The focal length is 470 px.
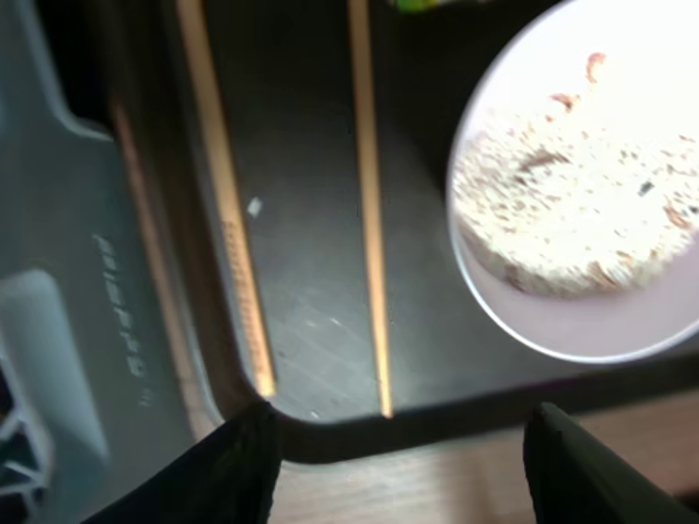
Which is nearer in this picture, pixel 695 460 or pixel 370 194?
pixel 370 194

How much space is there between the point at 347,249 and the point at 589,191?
3.91 inches

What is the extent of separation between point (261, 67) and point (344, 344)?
0.111 metres

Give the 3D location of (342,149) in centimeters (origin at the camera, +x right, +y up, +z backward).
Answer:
(-0.2, 4.2, -17.9)

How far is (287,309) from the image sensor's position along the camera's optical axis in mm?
195

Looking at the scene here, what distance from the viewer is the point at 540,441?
0.275 ft

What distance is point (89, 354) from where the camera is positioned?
0.477ft

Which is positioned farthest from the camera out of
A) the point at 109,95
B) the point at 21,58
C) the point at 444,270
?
the point at 444,270

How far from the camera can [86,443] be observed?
14.2 cm

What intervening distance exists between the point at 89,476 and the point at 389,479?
128mm

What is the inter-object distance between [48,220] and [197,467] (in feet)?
0.327

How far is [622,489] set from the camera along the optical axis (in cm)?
5.8

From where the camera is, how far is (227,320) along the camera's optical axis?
0.635 ft

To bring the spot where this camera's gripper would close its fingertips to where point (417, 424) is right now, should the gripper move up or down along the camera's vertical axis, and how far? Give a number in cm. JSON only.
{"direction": "down", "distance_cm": 3.9}

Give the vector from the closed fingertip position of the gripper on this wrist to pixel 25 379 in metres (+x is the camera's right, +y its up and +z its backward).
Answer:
(-0.091, 0.004, -0.033)

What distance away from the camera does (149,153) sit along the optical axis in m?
0.171

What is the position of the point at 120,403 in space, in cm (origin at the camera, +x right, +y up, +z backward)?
(-7.2, -4.5, -15.7)

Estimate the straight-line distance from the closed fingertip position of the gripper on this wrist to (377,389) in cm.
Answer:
11.4

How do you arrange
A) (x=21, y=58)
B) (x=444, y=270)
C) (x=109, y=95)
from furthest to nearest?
(x=444, y=270) → (x=109, y=95) → (x=21, y=58)

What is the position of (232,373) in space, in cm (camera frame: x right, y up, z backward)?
(-4.7, -4.5, -19.9)

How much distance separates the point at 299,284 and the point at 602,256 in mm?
124

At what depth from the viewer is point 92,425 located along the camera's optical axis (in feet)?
0.473

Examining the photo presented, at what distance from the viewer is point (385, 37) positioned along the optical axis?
17.0 centimetres

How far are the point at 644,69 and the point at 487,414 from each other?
6.14 inches

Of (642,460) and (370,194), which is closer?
(370,194)

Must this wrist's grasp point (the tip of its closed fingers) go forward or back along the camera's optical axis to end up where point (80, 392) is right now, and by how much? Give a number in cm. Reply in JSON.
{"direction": "forward", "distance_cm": 4.6}

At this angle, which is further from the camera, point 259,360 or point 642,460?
point 642,460
